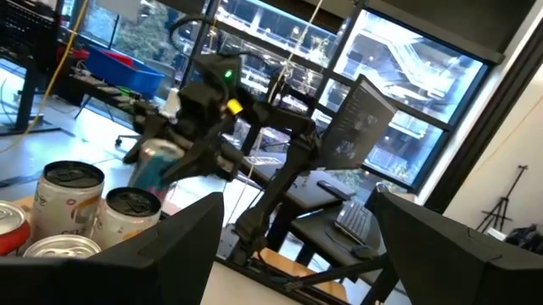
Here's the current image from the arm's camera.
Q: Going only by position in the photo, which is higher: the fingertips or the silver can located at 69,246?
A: The fingertips.
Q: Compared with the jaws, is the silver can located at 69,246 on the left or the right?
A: Left.
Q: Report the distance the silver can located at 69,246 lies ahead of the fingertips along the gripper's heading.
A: Around 10.2 cm.
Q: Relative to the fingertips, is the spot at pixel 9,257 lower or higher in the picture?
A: Lower.
